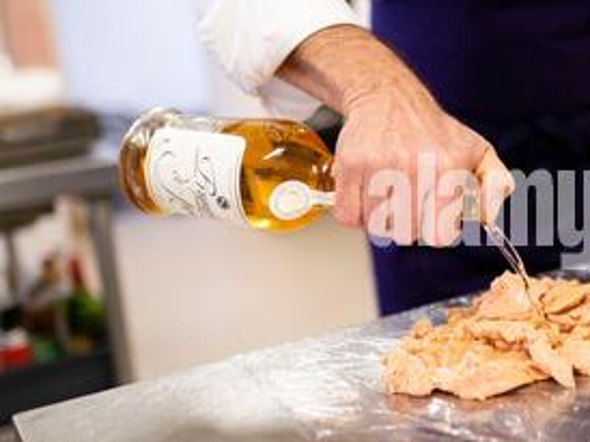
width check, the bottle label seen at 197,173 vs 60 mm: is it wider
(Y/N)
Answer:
Y
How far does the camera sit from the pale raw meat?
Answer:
1163 mm
